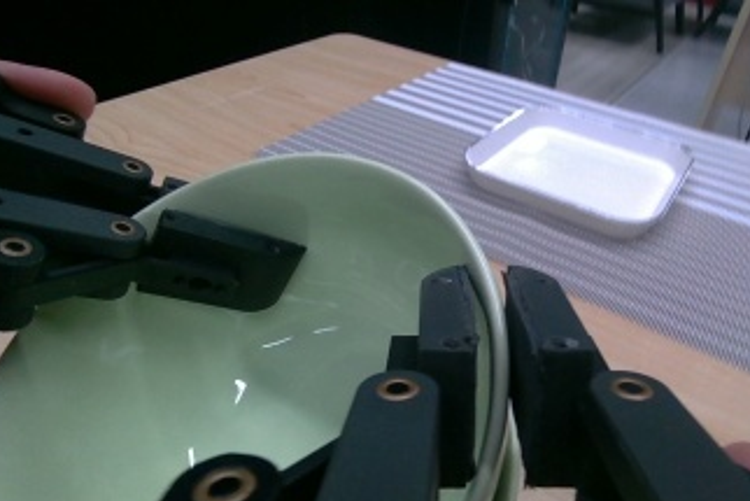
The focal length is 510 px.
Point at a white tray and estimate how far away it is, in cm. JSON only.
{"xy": [599, 173], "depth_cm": 40.5}
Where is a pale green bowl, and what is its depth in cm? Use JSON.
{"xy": [145, 383], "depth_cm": 13.3}
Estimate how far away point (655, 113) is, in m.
2.156
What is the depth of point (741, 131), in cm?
144.7
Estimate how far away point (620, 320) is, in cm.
28.3
